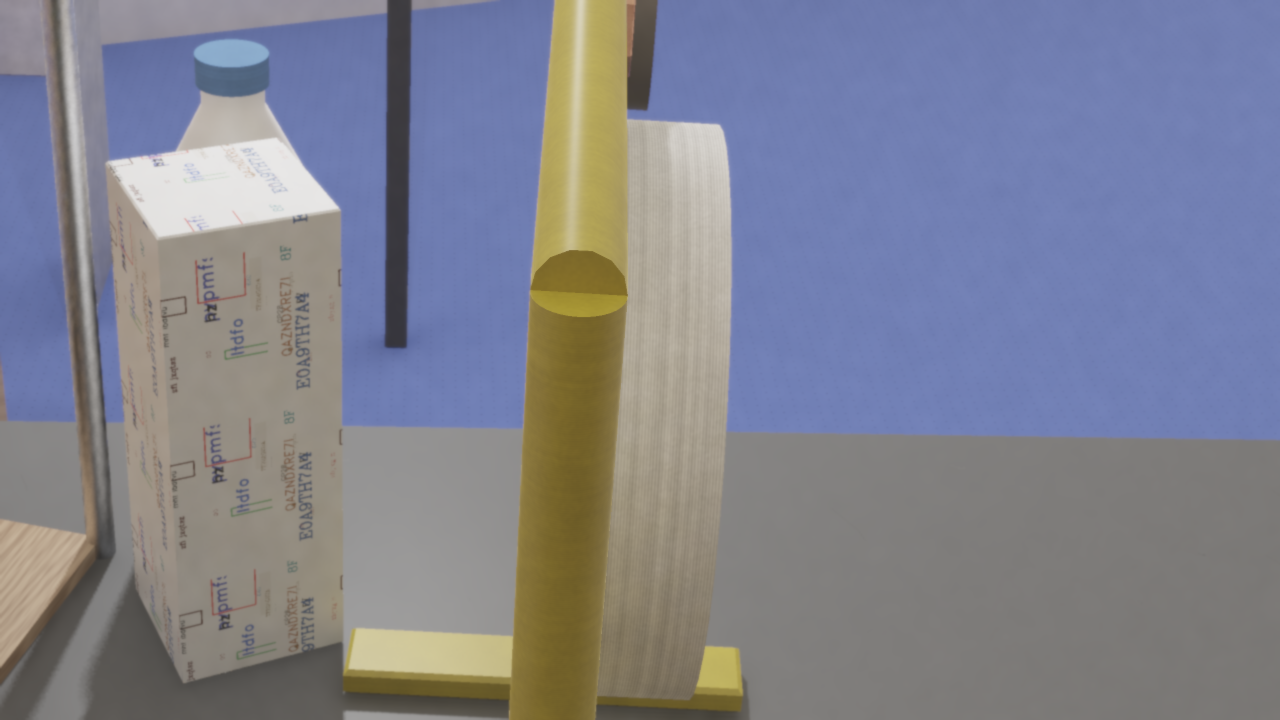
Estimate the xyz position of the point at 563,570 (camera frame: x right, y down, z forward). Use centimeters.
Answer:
(-1.1, 3.0, 28.1)

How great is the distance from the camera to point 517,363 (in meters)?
2.886

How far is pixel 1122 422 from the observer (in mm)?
2864

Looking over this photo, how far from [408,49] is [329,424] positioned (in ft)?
6.435

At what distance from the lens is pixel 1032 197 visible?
351.6 centimetres

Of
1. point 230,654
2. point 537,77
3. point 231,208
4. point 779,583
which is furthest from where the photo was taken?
point 537,77

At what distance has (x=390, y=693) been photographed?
0.788 metres

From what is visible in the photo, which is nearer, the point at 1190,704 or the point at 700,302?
the point at 700,302

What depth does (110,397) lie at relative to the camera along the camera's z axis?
272.8 centimetres

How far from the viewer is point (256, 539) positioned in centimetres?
77.0

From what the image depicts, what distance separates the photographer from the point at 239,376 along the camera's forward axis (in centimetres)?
73.0

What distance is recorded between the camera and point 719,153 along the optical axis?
0.330 metres

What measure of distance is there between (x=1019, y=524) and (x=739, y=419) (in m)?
1.868

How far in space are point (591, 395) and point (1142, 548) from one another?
700mm

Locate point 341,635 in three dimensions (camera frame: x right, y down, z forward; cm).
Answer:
(-12.4, 11.4, 81.5)

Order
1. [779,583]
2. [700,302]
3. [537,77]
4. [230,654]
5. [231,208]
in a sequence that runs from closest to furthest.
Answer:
[700,302], [231,208], [230,654], [779,583], [537,77]

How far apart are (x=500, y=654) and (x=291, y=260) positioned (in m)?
0.190

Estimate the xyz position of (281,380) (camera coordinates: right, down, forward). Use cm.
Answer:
(-13.5, 0.8, 74.0)

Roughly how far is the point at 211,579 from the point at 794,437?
0.327 meters

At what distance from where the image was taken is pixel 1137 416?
2.882 meters

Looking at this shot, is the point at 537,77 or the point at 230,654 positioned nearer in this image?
the point at 230,654

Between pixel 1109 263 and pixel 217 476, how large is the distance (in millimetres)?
2741
